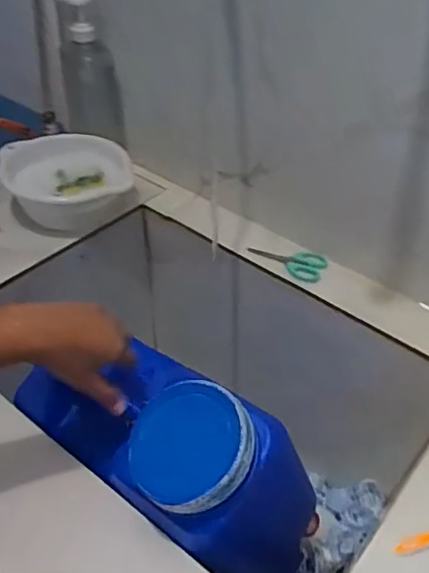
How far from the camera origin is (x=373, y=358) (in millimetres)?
792

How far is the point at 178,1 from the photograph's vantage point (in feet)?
2.595

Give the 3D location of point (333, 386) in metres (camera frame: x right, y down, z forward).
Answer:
(0.186, 0.156, 0.876)

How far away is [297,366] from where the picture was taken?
2.998ft

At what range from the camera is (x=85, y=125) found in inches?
39.61

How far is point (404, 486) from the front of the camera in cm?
59.5

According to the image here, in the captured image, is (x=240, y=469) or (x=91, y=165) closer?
(x=240, y=469)

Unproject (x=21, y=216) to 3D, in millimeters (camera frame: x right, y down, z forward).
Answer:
(-306, -110, 898)

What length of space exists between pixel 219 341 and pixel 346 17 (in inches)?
21.14

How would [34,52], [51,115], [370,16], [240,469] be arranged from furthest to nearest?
[51,115] → [34,52] → [370,16] → [240,469]

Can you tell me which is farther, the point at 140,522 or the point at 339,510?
the point at 339,510

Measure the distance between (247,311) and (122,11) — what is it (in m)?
0.503

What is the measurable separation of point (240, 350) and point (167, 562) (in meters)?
0.497

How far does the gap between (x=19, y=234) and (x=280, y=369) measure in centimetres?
48.4

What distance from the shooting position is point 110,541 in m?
0.535

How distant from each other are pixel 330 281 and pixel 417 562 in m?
0.411

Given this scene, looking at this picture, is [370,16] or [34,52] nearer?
[370,16]

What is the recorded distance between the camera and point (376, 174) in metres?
0.830

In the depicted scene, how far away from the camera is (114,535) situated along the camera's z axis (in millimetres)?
540

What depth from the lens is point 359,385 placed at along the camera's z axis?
0.837 metres

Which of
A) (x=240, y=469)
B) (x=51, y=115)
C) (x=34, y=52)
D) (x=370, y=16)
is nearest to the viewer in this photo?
(x=240, y=469)

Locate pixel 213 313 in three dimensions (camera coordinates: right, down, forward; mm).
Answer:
(-1, 48, 984)

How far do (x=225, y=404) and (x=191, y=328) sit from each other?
0.524 meters
